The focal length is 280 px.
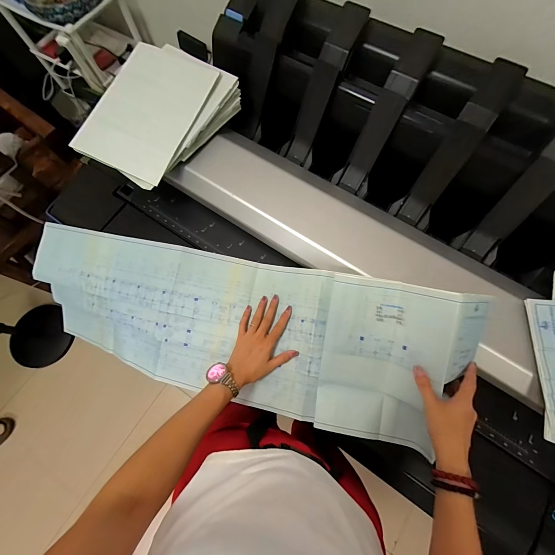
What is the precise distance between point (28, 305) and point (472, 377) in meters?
2.227

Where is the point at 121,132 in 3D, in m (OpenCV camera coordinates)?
(-0.333, -0.310, 0.605)

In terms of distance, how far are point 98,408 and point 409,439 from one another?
1.705m

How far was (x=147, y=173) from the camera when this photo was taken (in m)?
0.603

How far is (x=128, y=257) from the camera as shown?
65.6 centimetres

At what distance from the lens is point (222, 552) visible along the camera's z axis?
208 mm

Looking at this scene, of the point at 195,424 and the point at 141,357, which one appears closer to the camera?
the point at 195,424

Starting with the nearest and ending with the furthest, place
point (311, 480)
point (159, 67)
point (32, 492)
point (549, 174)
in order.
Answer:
point (311, 480) < point (549, 174) < point (159, 67) < point (32, 492)

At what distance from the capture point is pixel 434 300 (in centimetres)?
46.5

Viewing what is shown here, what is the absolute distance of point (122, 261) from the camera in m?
0.658

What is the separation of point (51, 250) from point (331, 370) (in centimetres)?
69.3

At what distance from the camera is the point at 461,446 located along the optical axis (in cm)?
39.8

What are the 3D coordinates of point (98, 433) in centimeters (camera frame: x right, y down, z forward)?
(-99.4, 86.7, 157.7)

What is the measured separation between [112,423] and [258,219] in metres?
1.642

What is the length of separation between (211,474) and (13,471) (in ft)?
6.109

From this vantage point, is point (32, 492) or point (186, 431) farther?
point (32, 492)

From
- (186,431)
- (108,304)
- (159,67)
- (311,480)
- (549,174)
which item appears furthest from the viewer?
(108,304)

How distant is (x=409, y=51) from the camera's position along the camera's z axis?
0.569 metres

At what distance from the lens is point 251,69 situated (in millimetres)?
677

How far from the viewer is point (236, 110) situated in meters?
0.670

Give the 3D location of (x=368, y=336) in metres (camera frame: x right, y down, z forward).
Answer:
(0.171, 0.111, 0.533)

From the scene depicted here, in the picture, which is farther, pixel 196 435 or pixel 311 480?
pixel 196 435

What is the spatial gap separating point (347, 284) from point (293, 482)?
316mm
